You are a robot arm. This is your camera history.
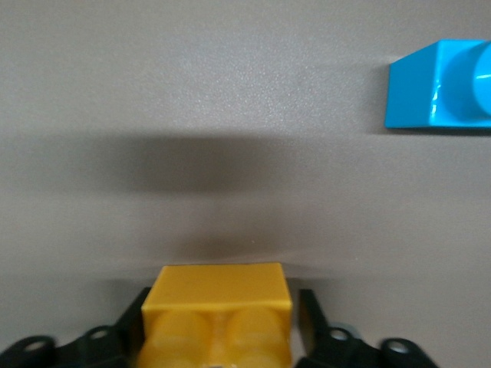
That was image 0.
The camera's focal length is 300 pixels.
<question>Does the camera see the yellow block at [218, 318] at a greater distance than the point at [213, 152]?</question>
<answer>No.</answer>
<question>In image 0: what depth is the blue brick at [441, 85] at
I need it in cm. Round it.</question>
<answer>Around 11 centimeters.</answer>
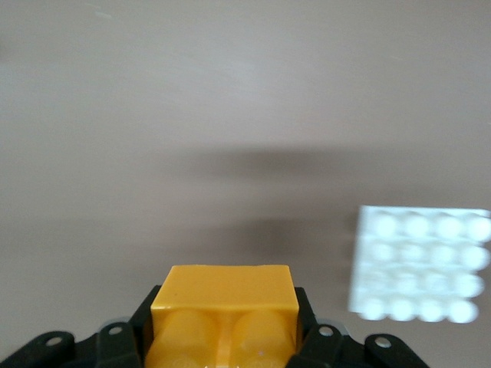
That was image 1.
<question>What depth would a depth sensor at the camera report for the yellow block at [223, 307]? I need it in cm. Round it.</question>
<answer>Around 13 centimeters.</answer>
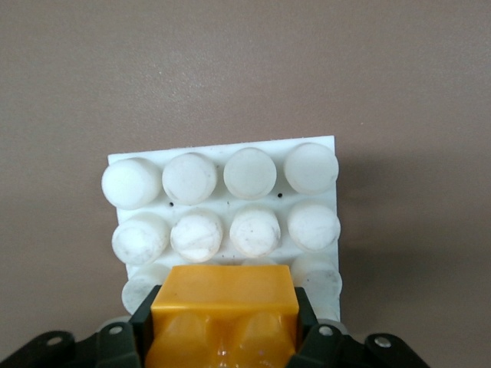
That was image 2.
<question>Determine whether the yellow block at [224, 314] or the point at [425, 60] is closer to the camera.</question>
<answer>The yellow block at [224, 314].</answer>
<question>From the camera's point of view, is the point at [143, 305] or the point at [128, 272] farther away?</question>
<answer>The point at [128, 272].</answer>
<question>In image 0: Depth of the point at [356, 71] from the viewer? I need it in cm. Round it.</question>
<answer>Around 14 centimeters.</answer>
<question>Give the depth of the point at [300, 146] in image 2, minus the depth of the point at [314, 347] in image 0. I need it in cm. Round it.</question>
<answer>5 centimeters.</answer>
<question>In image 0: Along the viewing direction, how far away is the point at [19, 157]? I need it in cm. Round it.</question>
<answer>Around 14 centimeters.</answer>
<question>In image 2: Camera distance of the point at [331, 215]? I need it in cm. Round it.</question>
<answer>Around 16 centimeters.</answer>
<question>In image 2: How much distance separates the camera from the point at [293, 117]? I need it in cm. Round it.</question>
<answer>Around 17 centimeters.</answer>
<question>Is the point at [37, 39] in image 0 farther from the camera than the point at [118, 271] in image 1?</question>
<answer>No.</answer>
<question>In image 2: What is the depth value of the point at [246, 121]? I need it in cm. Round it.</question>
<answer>Around 17 centimeters.</answer>
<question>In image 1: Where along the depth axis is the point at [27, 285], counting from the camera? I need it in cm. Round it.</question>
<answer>Around 34 centimeters.</answer>
